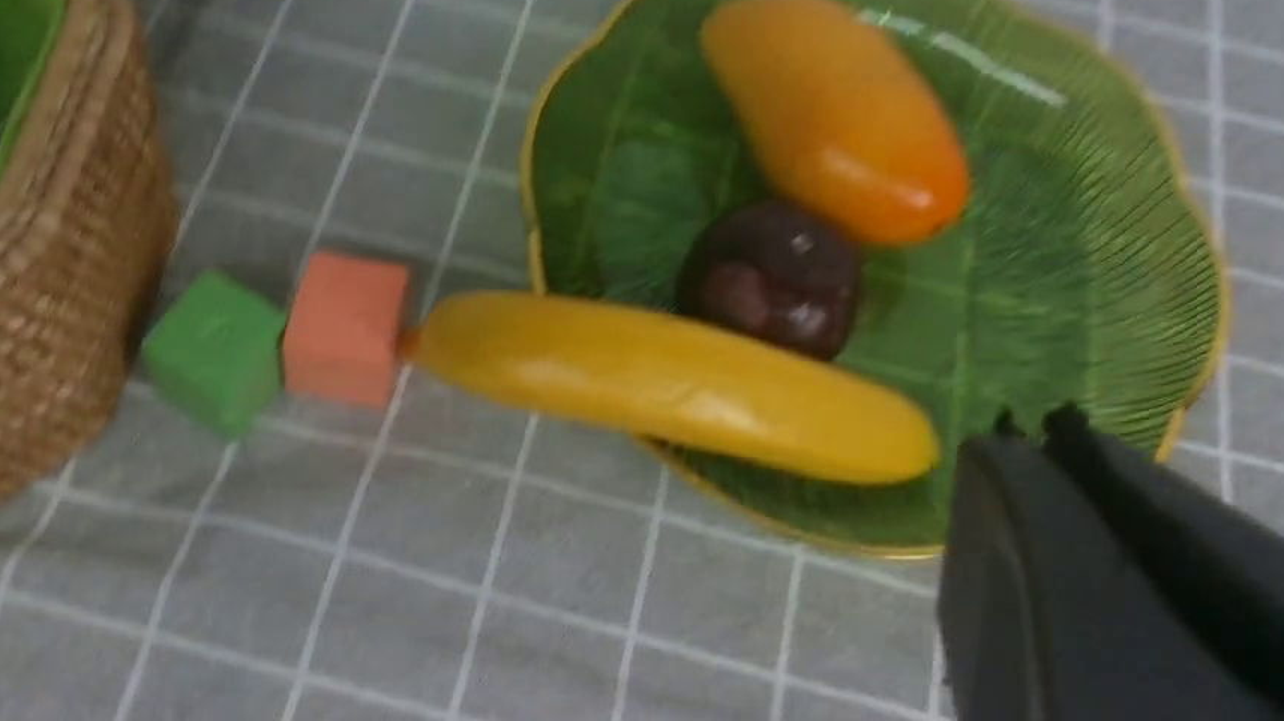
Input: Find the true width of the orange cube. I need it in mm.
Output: Around 38 millimeters
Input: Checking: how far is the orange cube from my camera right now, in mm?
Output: Around 476 millimeters
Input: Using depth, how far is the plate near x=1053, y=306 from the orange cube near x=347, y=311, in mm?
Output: Around 268 millimeters
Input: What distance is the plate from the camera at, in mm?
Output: Around 521 millimeters
